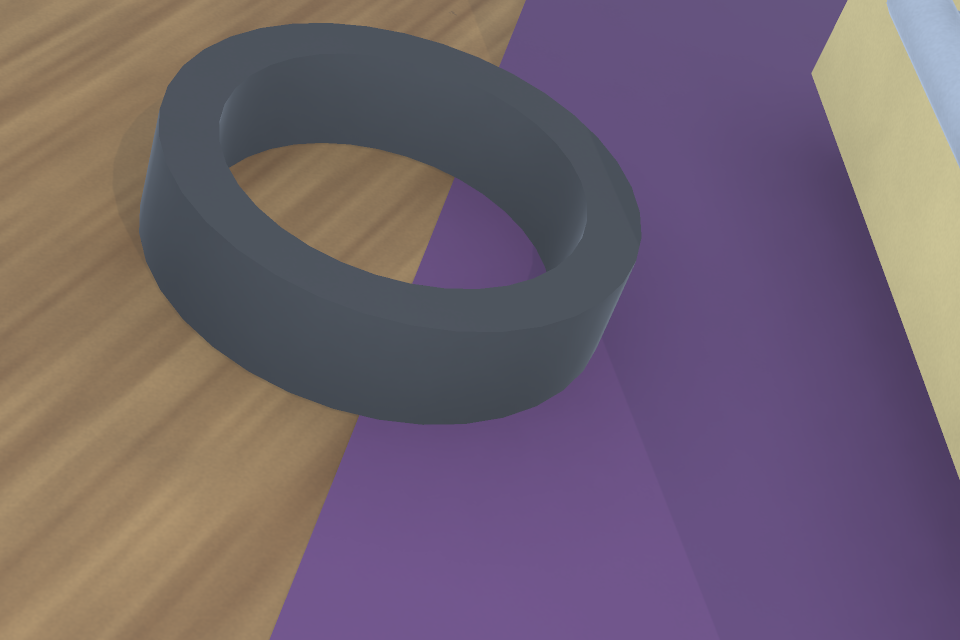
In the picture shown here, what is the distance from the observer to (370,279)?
0.30 metres

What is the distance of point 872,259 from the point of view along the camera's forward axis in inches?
15.66

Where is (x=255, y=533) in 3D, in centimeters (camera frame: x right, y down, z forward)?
(-3.8, 3.6, 27.7)

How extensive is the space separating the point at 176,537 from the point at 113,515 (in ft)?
0.04

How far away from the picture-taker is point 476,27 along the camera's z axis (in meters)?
0.43

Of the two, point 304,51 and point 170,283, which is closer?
point 170,283

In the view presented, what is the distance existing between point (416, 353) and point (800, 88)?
200 mm

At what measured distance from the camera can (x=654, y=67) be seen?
1.437 ft

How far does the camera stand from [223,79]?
1.087 feet

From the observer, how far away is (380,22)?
415 mm

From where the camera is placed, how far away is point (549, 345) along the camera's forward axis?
0.31 metres

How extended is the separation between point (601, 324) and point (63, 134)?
12.0 cm

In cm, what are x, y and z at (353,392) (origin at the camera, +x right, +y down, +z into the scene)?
(-2.3, 1.3, 30.1)

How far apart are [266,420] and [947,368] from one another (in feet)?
0.45

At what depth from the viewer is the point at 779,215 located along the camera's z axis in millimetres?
400

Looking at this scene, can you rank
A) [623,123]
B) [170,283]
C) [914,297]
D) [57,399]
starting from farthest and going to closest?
1. [623,123]
2. [914,297]
3. [170,283]
4. [57,399]

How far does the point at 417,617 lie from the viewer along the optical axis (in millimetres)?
273

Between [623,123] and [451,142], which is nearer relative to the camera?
[451,142]

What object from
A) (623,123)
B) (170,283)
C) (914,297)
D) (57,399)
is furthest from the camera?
(623,123)

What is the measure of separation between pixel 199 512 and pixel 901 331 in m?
0.18

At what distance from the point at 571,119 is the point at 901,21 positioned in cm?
8.5

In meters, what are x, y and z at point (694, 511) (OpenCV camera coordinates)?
(0.041, 0.036, 0.312)

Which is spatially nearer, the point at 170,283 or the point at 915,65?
the point at 915,65
